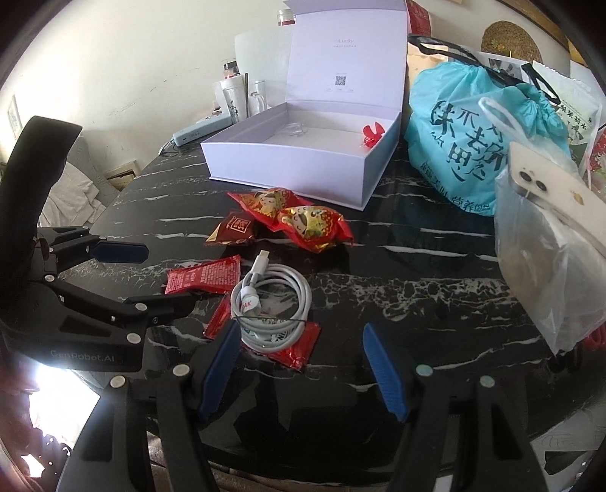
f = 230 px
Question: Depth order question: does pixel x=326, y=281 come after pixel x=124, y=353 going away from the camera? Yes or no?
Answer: Yes.

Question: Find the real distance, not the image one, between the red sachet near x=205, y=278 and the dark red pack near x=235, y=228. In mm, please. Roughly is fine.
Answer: 55 mm.

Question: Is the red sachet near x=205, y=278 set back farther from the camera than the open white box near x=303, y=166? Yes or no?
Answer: No.

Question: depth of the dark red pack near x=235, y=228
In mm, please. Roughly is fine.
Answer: 207 mm.

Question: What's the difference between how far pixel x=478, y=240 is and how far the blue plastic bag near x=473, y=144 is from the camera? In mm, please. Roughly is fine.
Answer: 37 mm.

